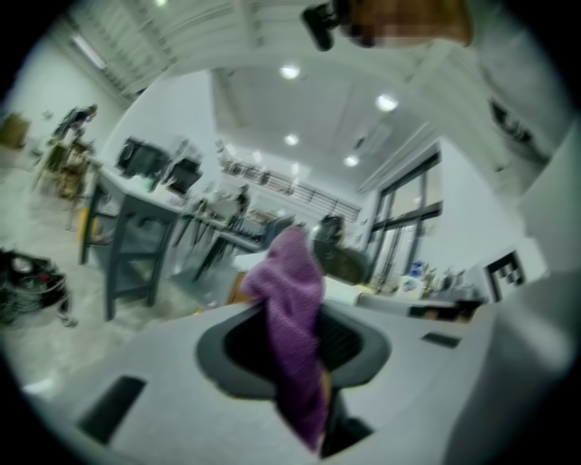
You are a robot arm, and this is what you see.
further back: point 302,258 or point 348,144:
point 348,144
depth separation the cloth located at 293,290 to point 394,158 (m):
3.66
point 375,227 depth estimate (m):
4.93
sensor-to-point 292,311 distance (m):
0.08
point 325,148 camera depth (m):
5.84
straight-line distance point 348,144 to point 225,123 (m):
6.54
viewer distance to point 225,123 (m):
6.04
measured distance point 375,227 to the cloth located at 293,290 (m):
5.90
